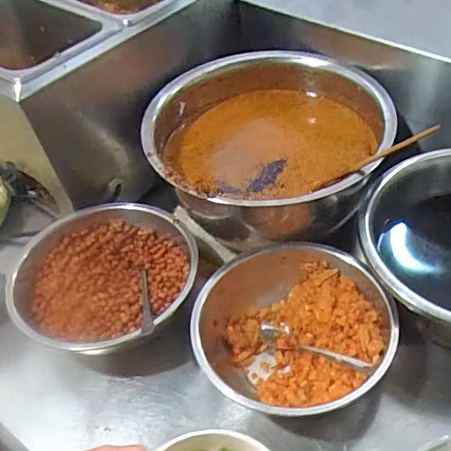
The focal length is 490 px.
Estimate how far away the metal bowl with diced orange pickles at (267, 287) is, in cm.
55.0
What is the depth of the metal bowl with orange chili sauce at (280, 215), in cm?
65.4
